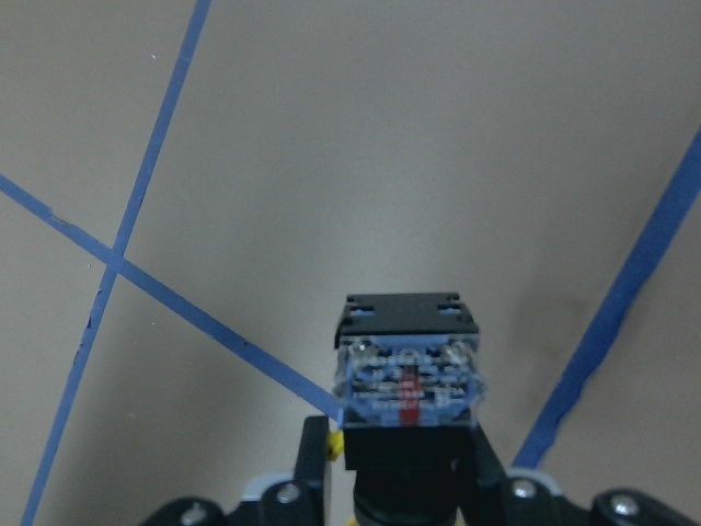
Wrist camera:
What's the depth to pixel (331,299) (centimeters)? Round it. 24
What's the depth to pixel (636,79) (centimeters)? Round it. 18
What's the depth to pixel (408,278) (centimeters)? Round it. 22
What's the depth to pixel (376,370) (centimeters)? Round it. 12
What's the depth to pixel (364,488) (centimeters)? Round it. 13
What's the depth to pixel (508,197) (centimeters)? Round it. 20
